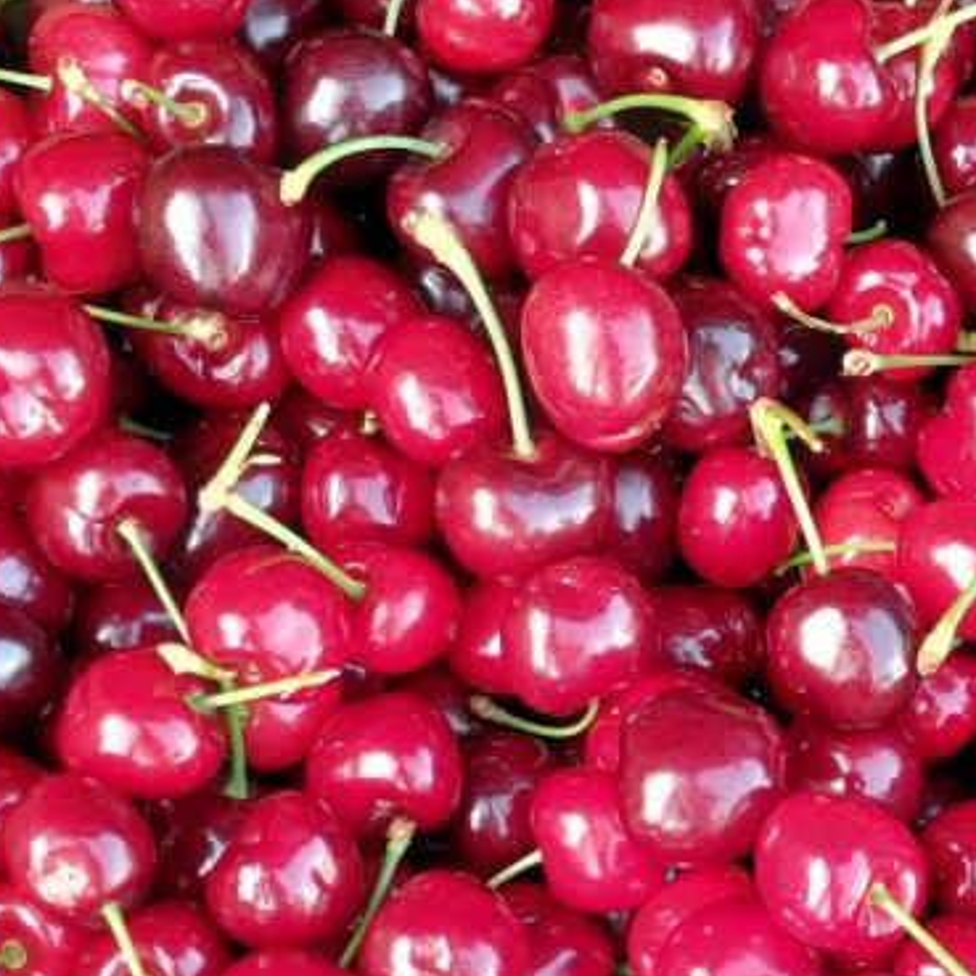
(1) Please tell me the depth of the green cherry stem near (485, 310) as seen from the camera. In cm, please. Tell me briefly.
Solution: The depth is 52.0 cm.
(2) How far does the spot at (25, 265) lie from the point of view of this shot, in cm? Tell me briefly.
Solution: The camera is 55.7 cm from the spot at (25, 265).
(3) Checking: how far is the spot at (614, 493) from my camera right now, in cm? Tell me briefly.
Solution: The camera is 54.3 cm from the spot at (614, 493).
